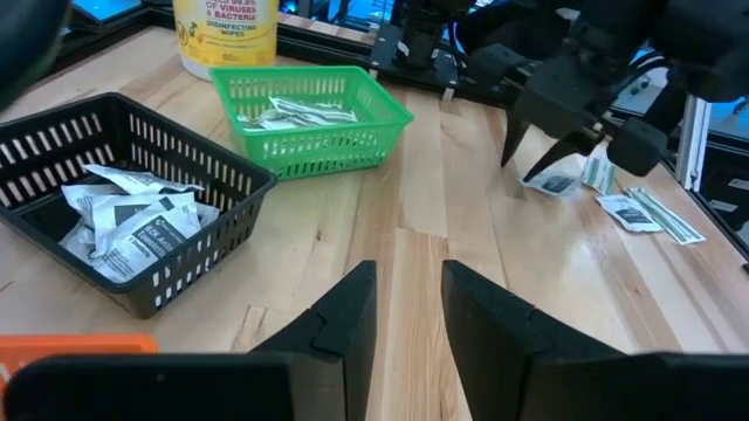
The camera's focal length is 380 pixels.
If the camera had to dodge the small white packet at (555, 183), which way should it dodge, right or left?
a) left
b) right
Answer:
a)
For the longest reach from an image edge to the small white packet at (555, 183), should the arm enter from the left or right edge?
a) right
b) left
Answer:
b)
